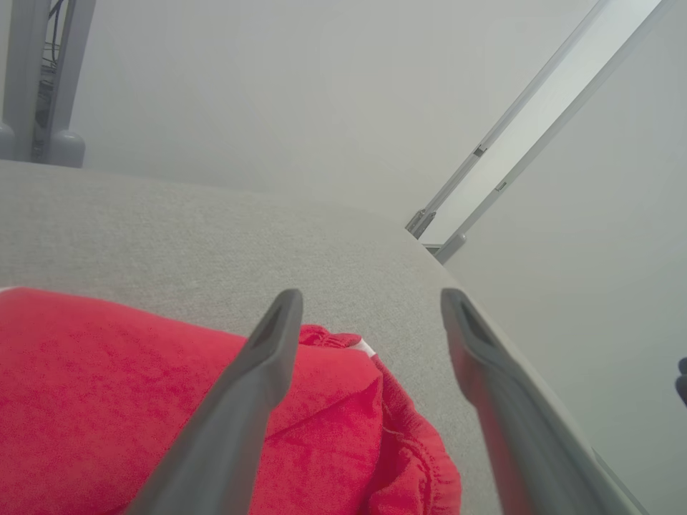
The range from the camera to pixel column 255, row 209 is 383 mm.
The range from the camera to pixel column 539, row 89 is 903 mm.
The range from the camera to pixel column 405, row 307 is 401 mm.
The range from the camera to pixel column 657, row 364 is 667 mm.
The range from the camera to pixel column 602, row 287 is 745 mm.
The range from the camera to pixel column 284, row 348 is 86 mm.
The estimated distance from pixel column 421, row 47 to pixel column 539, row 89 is 440 mm.
